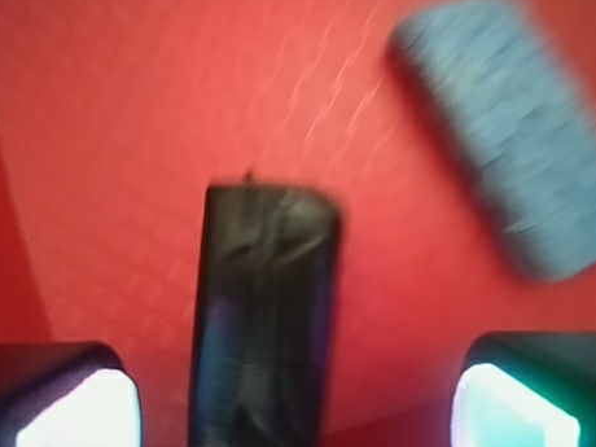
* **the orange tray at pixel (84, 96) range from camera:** 0.115 m
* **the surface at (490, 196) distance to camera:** 0.105 m
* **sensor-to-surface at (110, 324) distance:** 0.114 m
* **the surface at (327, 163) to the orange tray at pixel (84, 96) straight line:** 0.070 m
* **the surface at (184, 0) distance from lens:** 0.114 m
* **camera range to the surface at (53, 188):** 0.115 m
